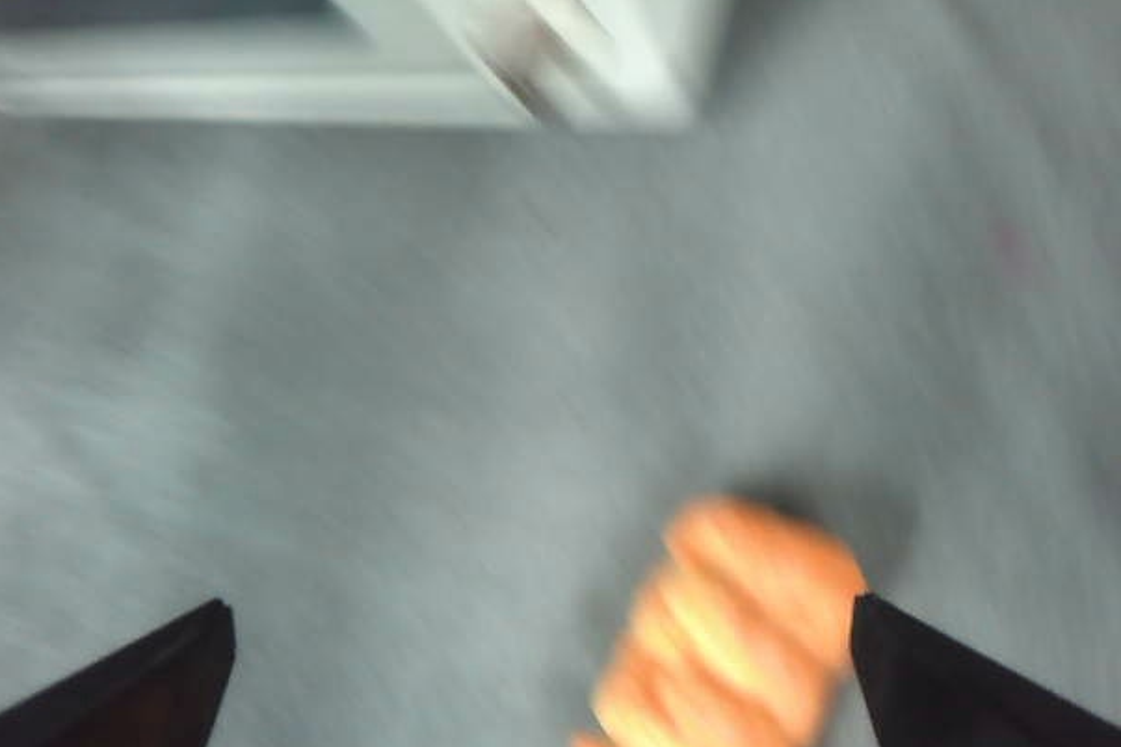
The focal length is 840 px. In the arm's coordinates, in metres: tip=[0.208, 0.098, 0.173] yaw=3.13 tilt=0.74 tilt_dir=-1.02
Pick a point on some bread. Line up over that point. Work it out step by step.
Bread: at (722, 677)
Going straight down, the gripper lands at: (736, 628)
Offset right in the picture ≈ -0.005 m
Offset up in the picture ≈ -0.013 m
Picture right, in the arm's axes = (cos(yaw), sin(yaw)) = (cos(3.13), sin(3.13)) = (-1.000, 0.012)
Picture up, in the arm's axes = (-sin(yaw), cos(yaw)) = (-0.012, -1.000)
Move = offset right · picture right + offset up · picture up = -0.005 · (-1.000, 0.012) + (-0.013) · (-0.012, -1.000) = (0.005, 0.013) m
New position = tip + move = (0.208, 0.098) + (0.005, 0.013) = (0.213, 0.111) m
Distance to move = √(0.005² + 0.013²) = 0.014 m
Lined up before moving (within 0.02 m)? 0.014 < 0.02, so yes
